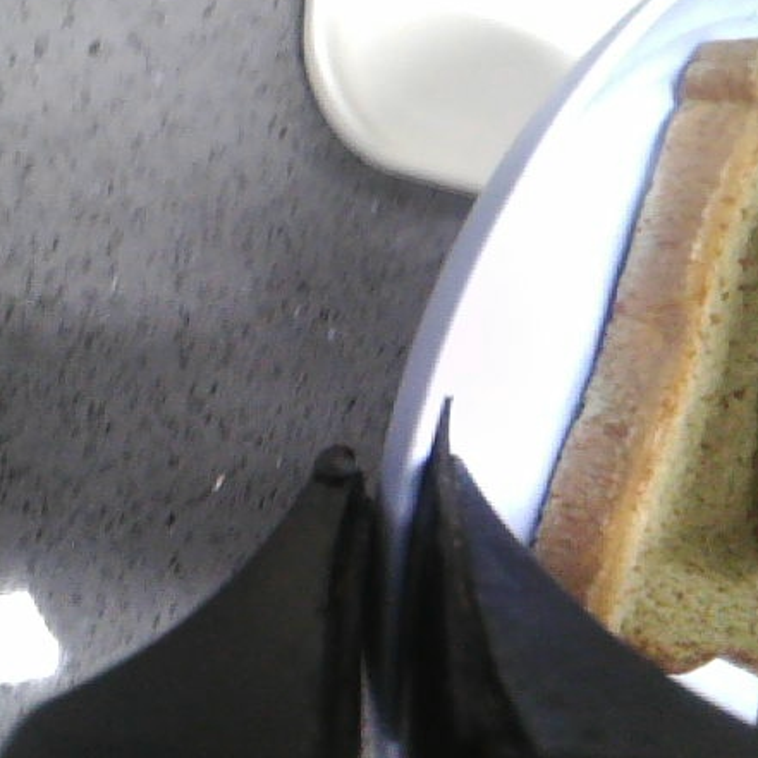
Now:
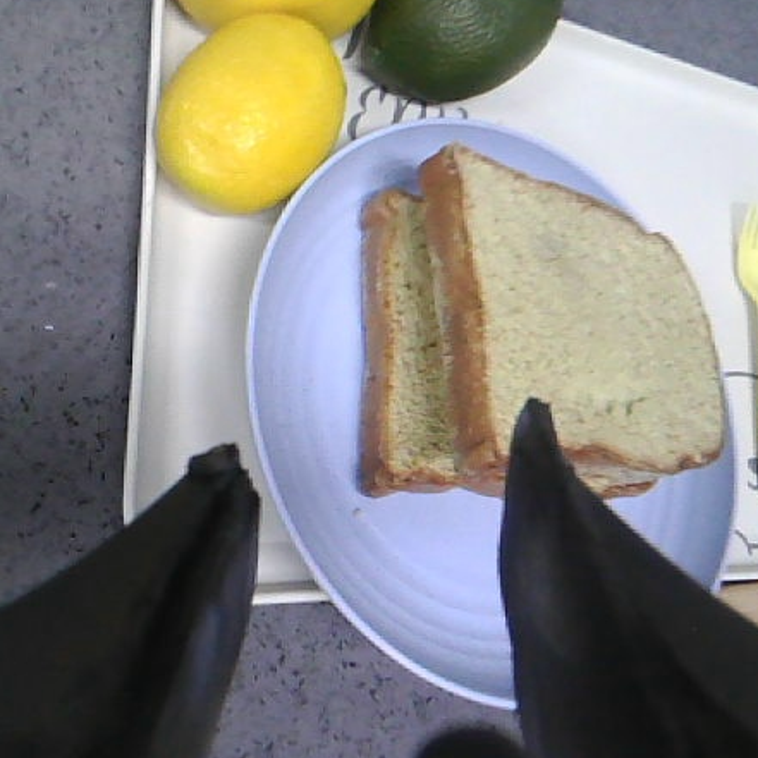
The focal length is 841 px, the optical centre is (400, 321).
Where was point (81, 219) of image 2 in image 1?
out of view
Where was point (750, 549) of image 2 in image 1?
out of view
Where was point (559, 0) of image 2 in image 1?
out of view
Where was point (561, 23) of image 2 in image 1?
out of view
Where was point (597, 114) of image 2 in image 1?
out of view
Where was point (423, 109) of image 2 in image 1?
out of view
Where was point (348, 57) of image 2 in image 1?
out of view
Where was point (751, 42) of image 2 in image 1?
out of view
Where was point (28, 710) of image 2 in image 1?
on the gripper
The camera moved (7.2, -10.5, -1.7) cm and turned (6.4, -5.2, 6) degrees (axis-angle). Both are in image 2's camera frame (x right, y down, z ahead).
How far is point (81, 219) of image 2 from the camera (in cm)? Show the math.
Same point in image 1: out of view, so can't triangulate
Depth by eye ≈ 28.6 cm
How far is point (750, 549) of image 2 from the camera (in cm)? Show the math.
Same point in image 1: out of view, so can't triangulate
Depth by eye ≈ 40.0 cm
